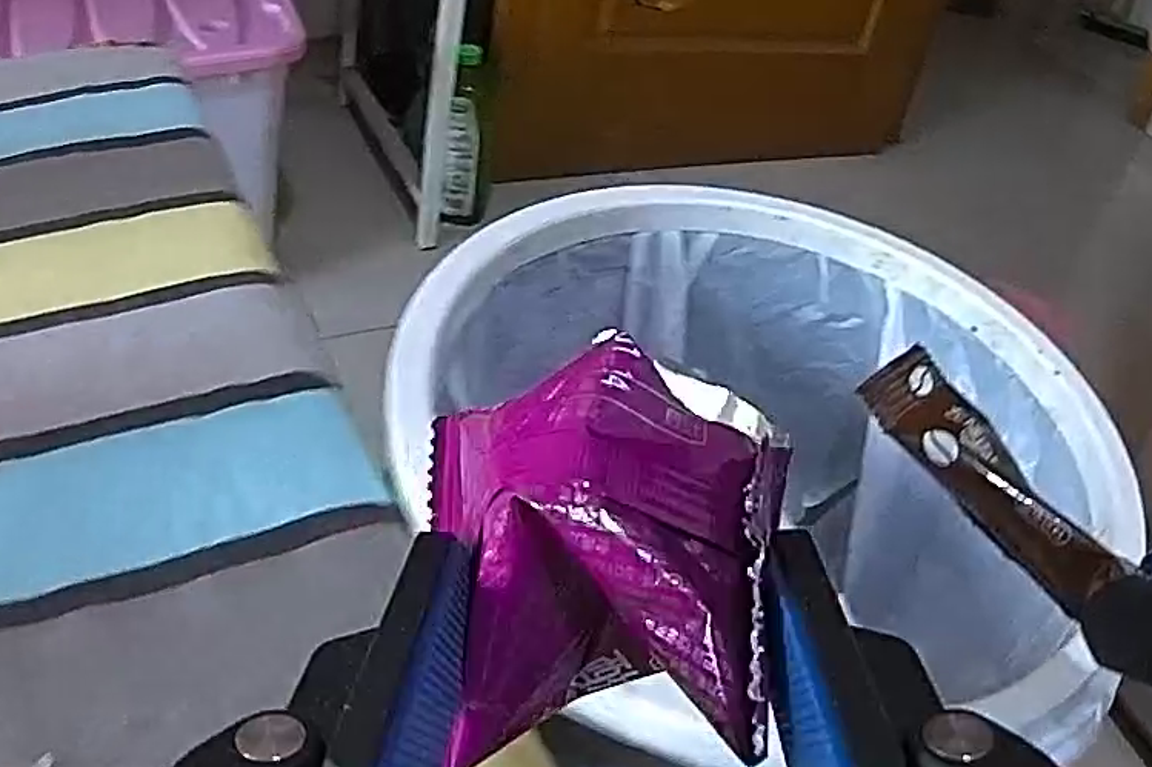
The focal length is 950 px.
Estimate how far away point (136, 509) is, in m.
0.208
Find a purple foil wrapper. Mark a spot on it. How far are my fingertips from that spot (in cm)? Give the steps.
Where the fingertips would meet: at (617, 554), depth ≈ 13.1 cm
Purple foil wrapper: at (615, 514), depth ≈ 10.8 cm
Ahead = object depth - fingertip depth = 10.8 - 13.1 = -2.3 cm
Right of the fingertips ≈ 0.0 cm
Down from the fingertips ≈ -1.1 cm
Total distance = √(ahead² + right² + down²) = √((-2.3)² + 0.0² + (-1.1)²) = 2.5 cm
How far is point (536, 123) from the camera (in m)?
1.280
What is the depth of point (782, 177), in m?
1.532
